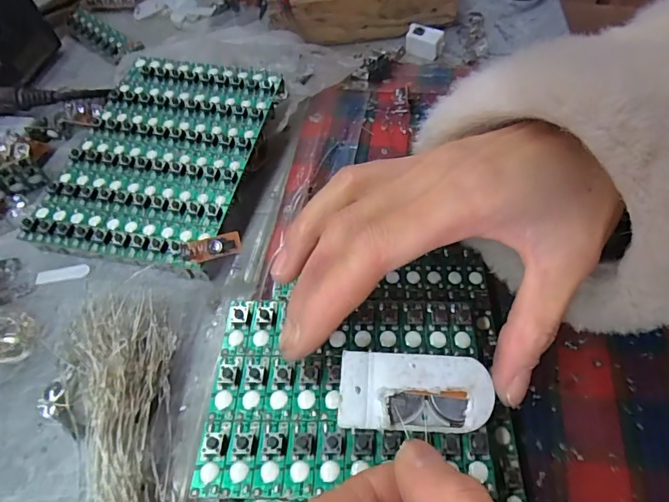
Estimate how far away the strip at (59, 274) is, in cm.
22.0
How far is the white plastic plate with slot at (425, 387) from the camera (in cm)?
15.1
